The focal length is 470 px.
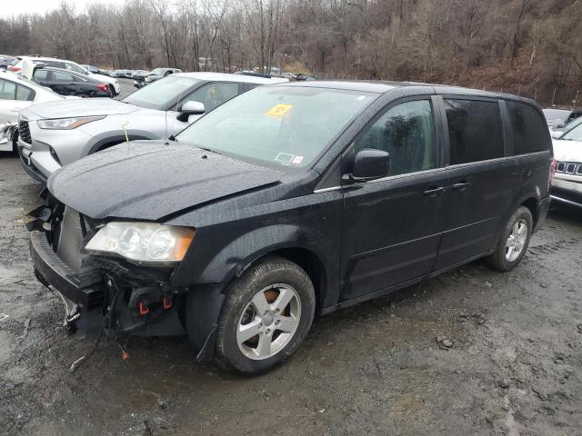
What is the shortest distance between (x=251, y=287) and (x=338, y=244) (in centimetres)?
68

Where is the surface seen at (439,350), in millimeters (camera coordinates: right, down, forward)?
(1058, 941, 3312)

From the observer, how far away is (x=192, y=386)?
2.75 metres

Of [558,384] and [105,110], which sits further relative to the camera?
[105,110]

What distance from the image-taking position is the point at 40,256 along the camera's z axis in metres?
2.74

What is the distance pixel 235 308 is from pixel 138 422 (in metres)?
0.77

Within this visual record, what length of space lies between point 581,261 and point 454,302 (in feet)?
7.54

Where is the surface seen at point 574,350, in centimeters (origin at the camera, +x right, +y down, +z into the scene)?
(211, 98, 346)

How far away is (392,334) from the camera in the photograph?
3467 millimetres

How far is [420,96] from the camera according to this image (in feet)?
11.6

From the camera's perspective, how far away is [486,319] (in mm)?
3838

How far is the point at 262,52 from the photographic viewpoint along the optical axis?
21.3 metres

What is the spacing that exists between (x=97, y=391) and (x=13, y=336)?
2.93ft

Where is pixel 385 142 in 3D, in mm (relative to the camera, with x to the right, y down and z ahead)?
(658, -531, 3256)

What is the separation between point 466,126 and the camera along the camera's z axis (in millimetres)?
3852

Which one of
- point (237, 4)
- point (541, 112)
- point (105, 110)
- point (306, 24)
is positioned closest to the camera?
point (541, 112)

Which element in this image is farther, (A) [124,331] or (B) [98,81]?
(B) [98,81]

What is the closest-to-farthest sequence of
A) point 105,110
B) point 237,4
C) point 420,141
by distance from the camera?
1. point 420,141
2. point 105,110
3. point 237,4

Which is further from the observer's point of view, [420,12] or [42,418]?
[420,12]

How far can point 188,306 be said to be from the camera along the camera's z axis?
8.25 ft

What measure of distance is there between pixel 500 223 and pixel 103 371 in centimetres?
359

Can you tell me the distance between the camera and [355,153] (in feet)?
9.95

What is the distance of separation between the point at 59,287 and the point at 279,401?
4.53 feet
